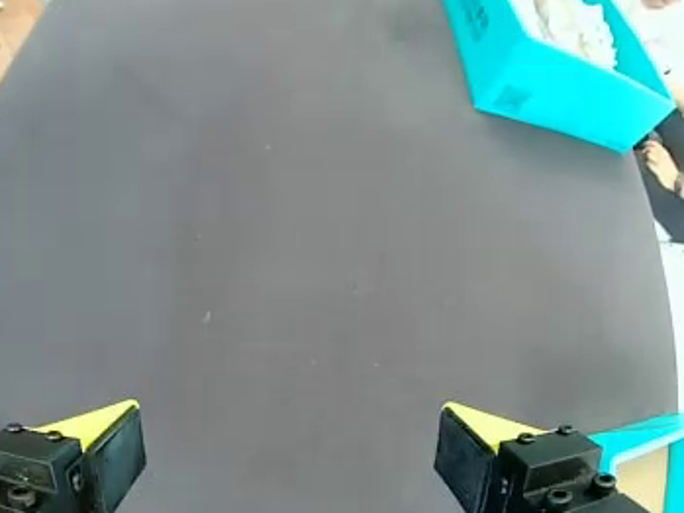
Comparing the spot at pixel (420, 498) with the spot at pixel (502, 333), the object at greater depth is the spot at pixel (502, 333).
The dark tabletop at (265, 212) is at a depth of 390 mm.
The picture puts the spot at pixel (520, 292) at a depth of 420 mm.
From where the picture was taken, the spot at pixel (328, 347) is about 358 mm away.
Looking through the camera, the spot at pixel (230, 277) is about 361 mm away.
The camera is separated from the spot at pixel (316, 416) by 336 mm.
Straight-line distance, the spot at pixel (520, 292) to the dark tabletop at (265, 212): 282 mm.
